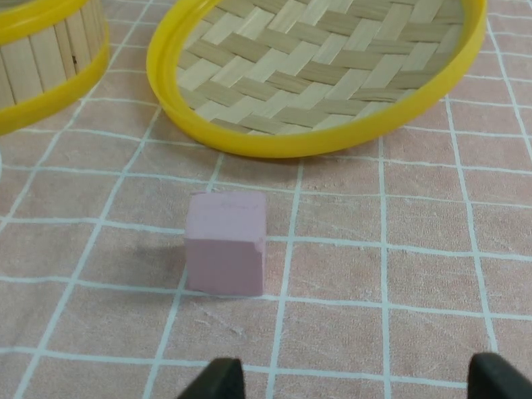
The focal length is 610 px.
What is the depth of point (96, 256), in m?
0.299
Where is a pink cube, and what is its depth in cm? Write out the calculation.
Location: (226, 219)
Edge pixels: (224, 294), (226, 192)
Size in the image = sqrt((226 - 224)^2 + (294 - 192)^2) = 102 px
Actual size: about 4.7 cm
Distance = focal length * actual size / size in the image = 610 * 4.7 / 102 = 28.1 cm
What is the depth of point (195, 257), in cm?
27.1
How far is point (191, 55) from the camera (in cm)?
43.4
